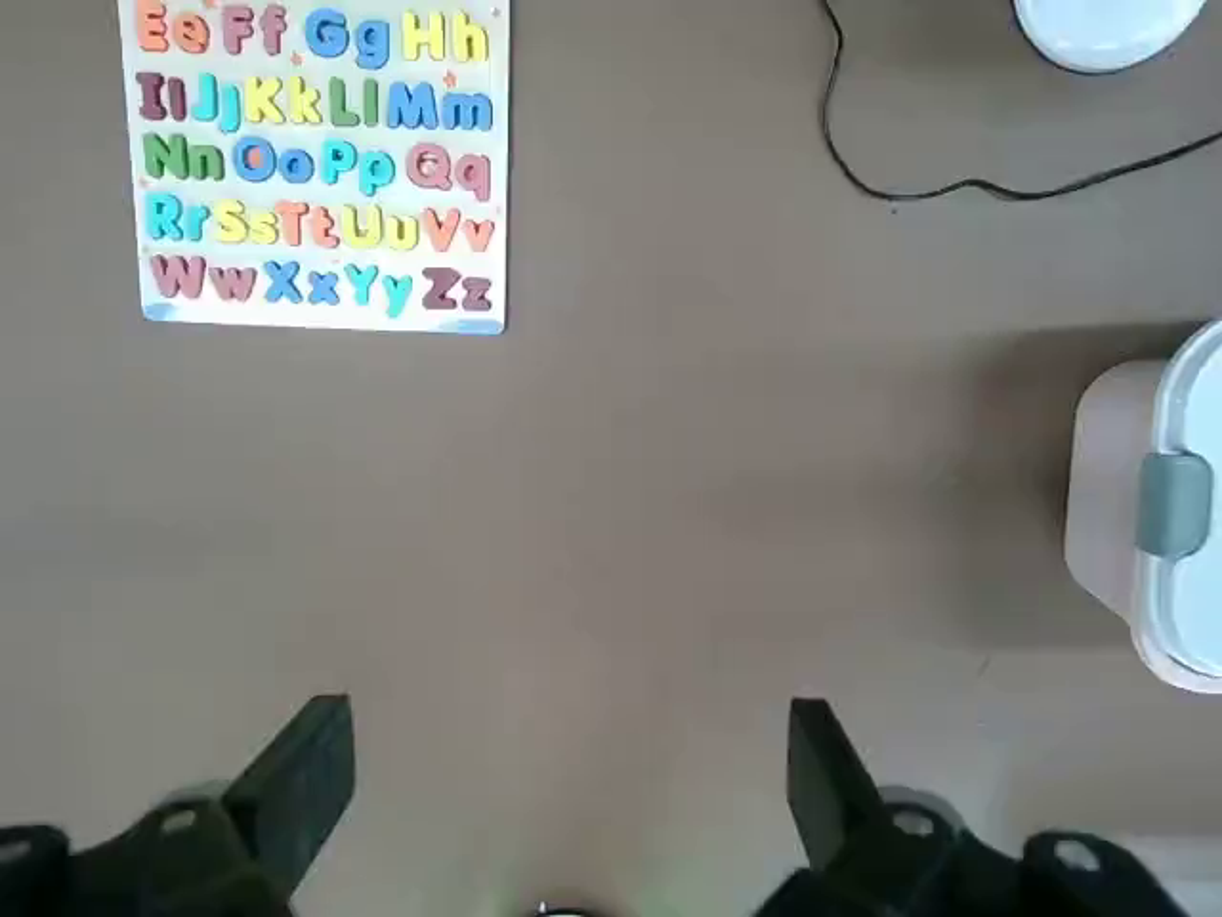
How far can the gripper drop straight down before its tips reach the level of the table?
47 cm

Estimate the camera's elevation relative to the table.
61 cm

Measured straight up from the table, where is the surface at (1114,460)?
9 cm

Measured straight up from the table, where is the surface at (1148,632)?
14 cm

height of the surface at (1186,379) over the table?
14 cm

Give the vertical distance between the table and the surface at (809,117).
0 cm

